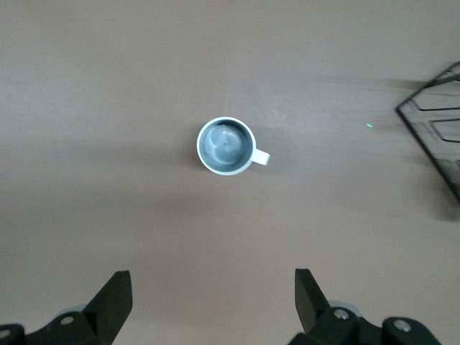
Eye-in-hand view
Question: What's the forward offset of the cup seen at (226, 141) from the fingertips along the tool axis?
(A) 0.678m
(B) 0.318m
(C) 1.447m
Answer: B

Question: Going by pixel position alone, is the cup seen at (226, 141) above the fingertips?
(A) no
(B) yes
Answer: B

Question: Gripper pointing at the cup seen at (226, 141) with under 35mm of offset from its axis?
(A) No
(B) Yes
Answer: A

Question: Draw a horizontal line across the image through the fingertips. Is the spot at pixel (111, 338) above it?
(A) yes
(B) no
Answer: B

